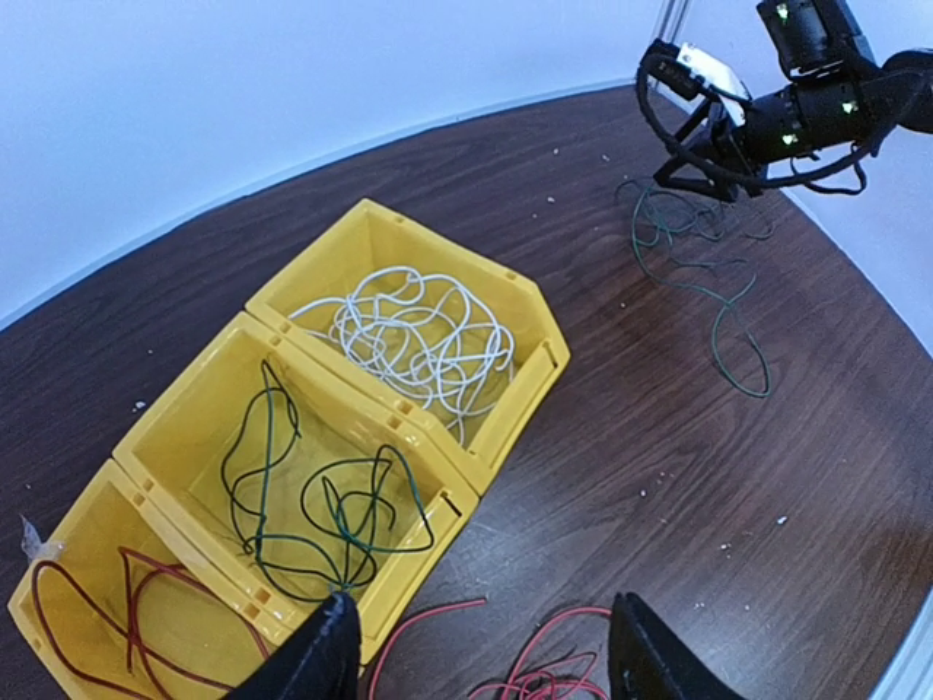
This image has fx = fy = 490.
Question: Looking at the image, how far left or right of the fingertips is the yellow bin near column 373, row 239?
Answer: Left by 8.1 cm

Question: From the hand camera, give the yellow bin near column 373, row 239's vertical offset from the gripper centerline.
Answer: Up by 2.7 cm

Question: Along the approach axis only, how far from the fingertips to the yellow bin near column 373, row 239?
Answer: About 29.0 cm

